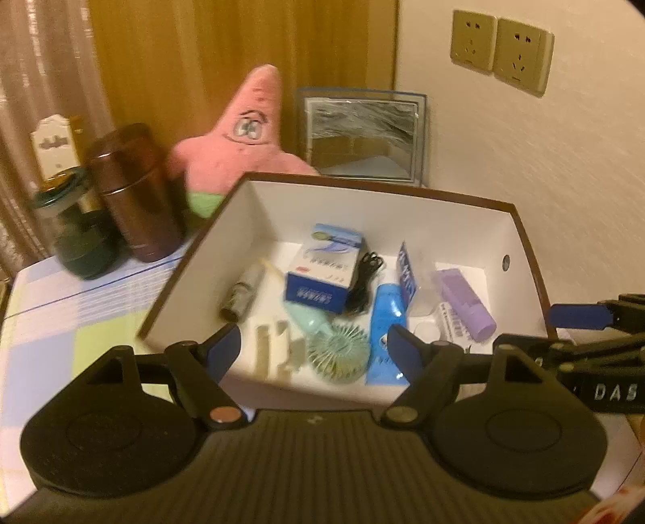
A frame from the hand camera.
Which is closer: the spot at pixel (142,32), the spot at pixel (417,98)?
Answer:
the spot at pixel (142,32)
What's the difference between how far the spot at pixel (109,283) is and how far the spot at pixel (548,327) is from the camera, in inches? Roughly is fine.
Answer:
8 in
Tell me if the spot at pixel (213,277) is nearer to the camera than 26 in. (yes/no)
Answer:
yes
